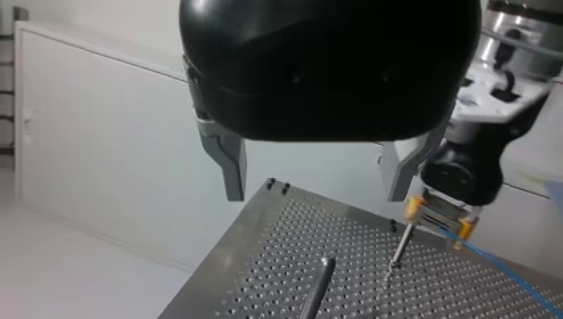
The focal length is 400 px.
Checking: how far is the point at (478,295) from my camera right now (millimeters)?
608mm.
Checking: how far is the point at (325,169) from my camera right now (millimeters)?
1243mm.
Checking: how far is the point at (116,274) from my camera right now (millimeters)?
1379mm.
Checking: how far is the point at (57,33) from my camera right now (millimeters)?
1319mm.
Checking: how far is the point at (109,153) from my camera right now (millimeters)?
1399mm.
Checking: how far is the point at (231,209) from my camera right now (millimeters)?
1369mm.
